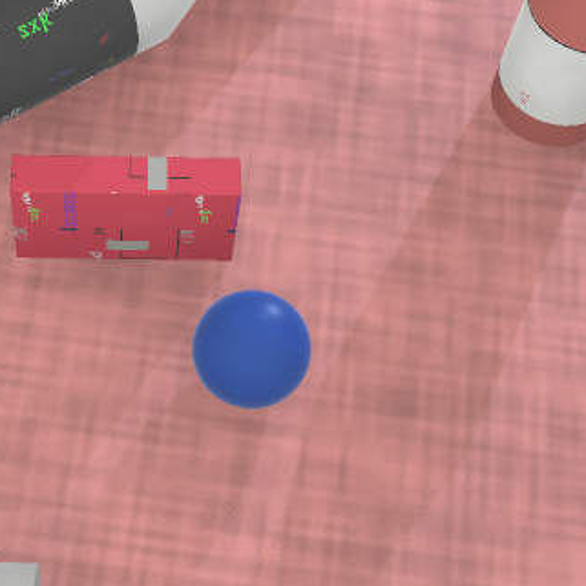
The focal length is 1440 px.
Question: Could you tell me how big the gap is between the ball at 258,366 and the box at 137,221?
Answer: 28 mm

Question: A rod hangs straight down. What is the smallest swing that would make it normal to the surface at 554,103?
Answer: 90 degrees

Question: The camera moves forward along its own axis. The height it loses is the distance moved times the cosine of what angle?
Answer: 30 degrees

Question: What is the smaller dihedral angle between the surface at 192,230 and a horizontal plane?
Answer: 90 degrees

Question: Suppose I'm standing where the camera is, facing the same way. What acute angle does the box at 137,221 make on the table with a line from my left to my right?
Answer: 3 degrees

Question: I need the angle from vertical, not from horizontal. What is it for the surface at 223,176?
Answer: 90 degrees

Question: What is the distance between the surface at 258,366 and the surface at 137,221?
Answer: 76 mm

